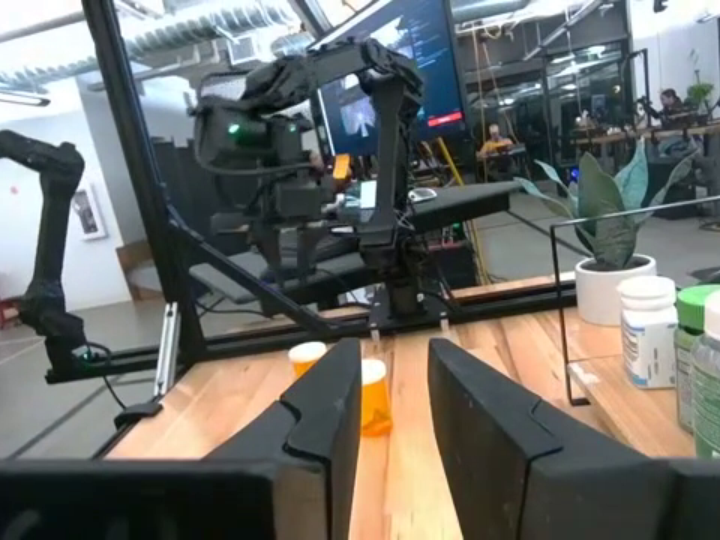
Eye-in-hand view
Who is nearer to the camera, the spot at (89, 303) or the spot at (303, 267)? Use a full sentence.
=> Of the spot at (89, 303) and the spot at (303, 267), the one in front from the camera's view is the spot at (303, 267).
Please report the distance between the lens and the spot at (494, 135). I need it in m. Use a full sentence.
=> The depth of the spot at (494, 135) is 4.71 meters.
Checking: how far is the spot at (3, 176) from my camera right now in m? Use a full sentence.
=> The range from the camera to the spot at (3, 176) is 3.93 meters.
how much further back is the spot at (486, 75) compared to the spot at (566, 441)
I need it in m. Use a full sentence.
=> The camera's distance to the spot at (486, 75) is greater than its distance to the spot at (566, 441) by 4.54 meters.
how far away is the spot at (303, 267) from the spot at (3, 176)
I need it in m. Use a full sentence.
=> A string stretched from the spot at (3, 176) to the spot at (303, 267) would measure 4.46 meters.
distance from camera to the spot at (294, 345) in m? Use a full sentence.
=> The camera's distance to the spot at (294, 345) comes out to 0.79 meters.
In the actual world, the spot at (494, 135) is how far from the spot at (294, 345) in m? Use a full sentence.
=> The Euclidean distance from the spot at (494, 135) to the spot at (294, 345) measures 4.40 meters.
